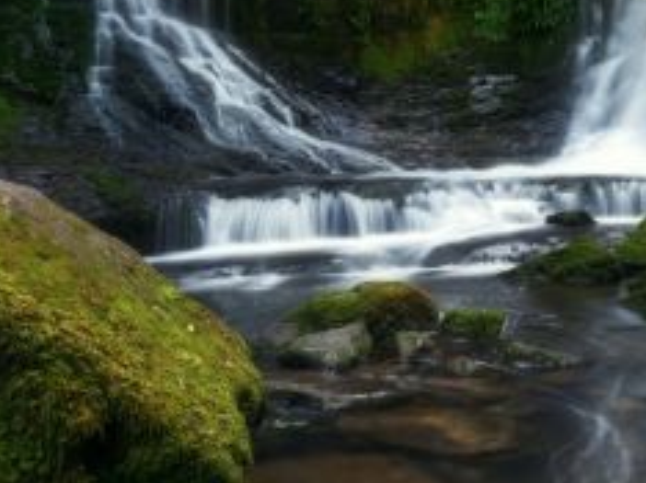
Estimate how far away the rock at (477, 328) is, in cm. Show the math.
Edge pixels: (440, 324), (506, 327)
True size ≈ 39.4 cm
Size in pixels = √((506 − 440)² + (327 − 324)²) = 66 px
Focal length ≈ 1050 px
Distance from the camera = focal length × true size ÷ size in pixels = 1050 × 39.4 ÷ 66 = 626.8 cm
